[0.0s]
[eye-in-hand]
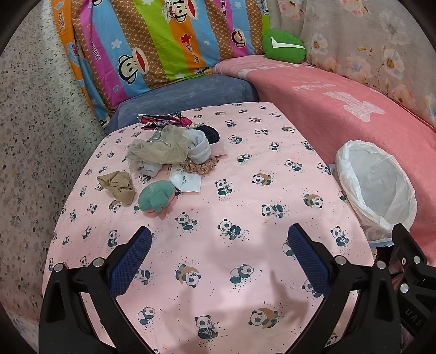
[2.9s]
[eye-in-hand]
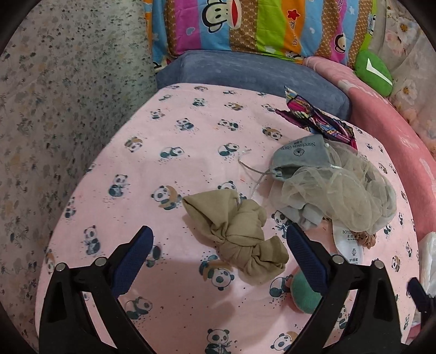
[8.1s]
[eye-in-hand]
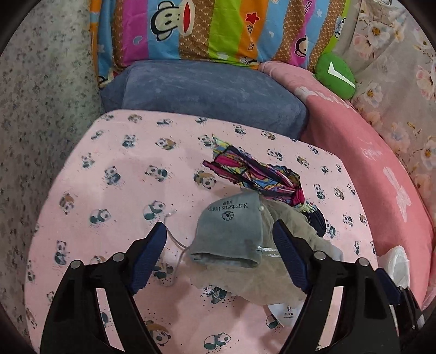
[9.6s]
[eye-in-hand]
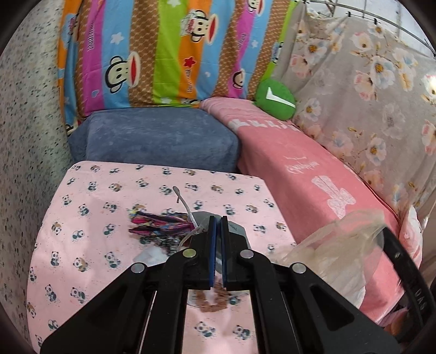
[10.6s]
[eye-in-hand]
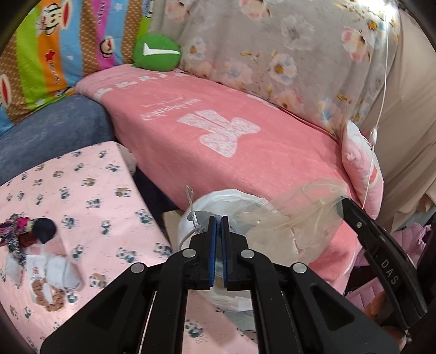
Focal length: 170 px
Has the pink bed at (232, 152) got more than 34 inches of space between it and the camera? No.
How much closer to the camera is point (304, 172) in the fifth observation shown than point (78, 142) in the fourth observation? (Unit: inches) 4.7
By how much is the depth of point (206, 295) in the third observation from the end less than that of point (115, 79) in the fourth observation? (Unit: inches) 17.1
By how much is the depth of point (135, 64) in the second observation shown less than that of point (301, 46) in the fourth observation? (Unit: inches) 15.0
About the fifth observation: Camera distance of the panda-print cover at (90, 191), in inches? 11.8
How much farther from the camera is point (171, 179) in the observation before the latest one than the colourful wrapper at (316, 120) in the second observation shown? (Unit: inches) 11.0
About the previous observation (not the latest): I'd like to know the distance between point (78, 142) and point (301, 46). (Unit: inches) 62.1
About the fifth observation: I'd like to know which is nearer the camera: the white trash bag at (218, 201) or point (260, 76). white trash bag at (218, 201)
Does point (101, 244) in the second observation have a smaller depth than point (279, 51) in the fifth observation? Yes.
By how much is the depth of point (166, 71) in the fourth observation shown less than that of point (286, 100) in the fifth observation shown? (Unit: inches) 4.6
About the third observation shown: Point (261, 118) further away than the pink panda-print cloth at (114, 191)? Yes.
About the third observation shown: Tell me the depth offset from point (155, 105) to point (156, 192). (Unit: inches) -6.4
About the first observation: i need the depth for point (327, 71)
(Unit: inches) 31.5
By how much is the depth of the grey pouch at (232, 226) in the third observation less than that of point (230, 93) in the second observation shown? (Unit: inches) 7.2
